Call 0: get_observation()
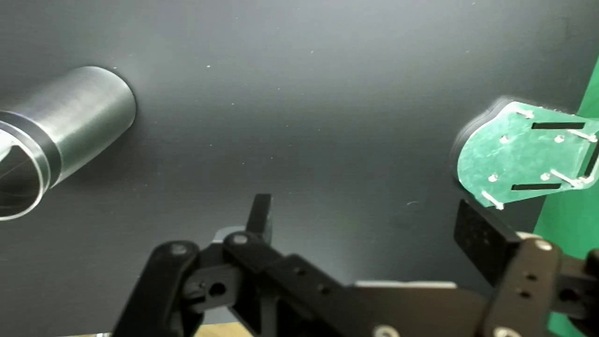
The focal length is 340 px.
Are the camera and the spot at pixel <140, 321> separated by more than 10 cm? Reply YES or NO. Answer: NO.
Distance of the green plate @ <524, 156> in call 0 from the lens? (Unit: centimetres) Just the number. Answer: 58.7
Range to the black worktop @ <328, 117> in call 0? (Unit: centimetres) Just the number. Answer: 52.9
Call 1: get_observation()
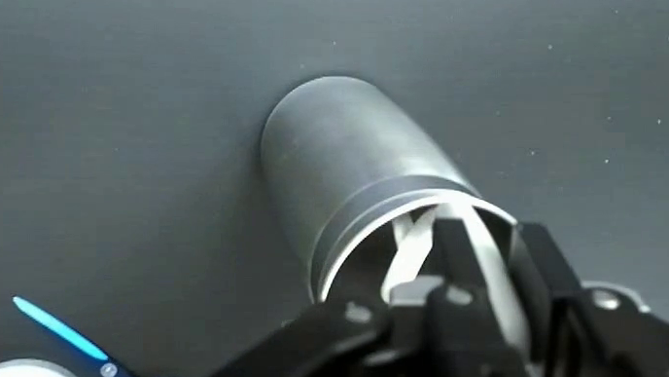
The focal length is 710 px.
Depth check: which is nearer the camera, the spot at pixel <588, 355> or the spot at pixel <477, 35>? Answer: spot at pixel <588, 355>
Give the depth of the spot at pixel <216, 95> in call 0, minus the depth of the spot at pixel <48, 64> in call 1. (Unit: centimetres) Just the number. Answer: 6.8
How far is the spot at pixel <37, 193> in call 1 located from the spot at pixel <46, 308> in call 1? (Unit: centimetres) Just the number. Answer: 7.8
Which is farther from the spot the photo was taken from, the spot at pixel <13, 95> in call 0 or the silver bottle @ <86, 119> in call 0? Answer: spot at pixel <13, 95> in call 0
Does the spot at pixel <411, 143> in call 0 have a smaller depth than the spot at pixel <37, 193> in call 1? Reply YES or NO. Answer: NO.
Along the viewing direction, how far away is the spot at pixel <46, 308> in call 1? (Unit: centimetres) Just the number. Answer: 46.9
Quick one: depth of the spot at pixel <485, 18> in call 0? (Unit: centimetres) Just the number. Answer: 49.9
